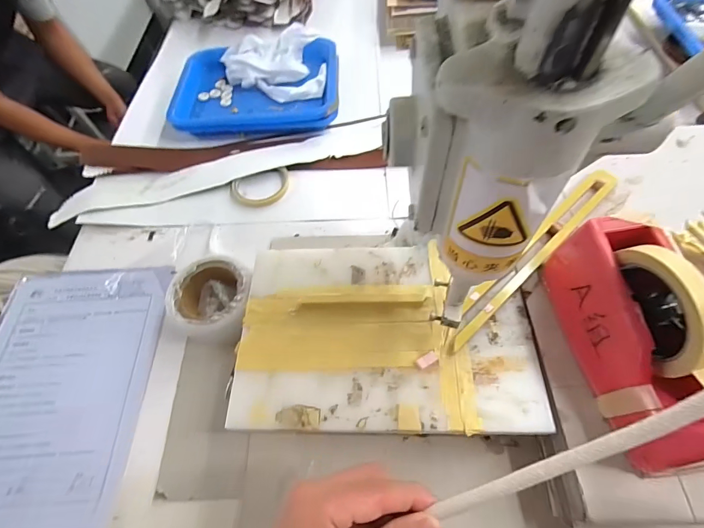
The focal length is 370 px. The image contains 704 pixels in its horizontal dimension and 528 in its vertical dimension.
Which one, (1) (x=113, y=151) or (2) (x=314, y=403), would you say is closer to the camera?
(2) (x=314, y=403)

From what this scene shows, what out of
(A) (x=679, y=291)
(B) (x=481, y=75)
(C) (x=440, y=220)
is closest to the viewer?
(B) (x=481, y=75)

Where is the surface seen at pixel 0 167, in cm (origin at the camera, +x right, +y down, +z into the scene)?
(-87.0, -23.8, 90.8)

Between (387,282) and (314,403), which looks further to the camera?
(387,282)

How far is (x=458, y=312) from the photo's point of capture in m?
0.332

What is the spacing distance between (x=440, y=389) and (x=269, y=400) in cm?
16.3

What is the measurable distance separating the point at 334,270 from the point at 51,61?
46.60 inches

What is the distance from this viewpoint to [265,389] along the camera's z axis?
1.174 ft

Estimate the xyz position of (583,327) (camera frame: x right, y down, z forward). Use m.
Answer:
(0.210, 0.057, 0.333)

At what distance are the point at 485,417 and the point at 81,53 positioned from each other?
134.4 cm

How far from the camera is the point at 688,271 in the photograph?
0.258m

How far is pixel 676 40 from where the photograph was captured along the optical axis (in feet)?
2.082

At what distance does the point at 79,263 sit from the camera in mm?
521

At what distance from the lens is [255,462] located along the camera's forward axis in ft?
1.232

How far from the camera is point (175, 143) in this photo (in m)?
0.606

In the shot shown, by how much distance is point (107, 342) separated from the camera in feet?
1.484

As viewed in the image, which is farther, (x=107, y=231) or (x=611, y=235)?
(x=107, y=231)

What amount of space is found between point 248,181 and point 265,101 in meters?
0.169

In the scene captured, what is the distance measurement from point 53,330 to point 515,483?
53.6 cm

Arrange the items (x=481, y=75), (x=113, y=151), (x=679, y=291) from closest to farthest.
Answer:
(x=481, y=75), (x=679, y=291), (x=113, y=151)

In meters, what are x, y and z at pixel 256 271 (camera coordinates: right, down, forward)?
(-0.111, 0.009, 0.427)

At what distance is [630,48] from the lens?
0.153 m

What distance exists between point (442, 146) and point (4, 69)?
121.6cm
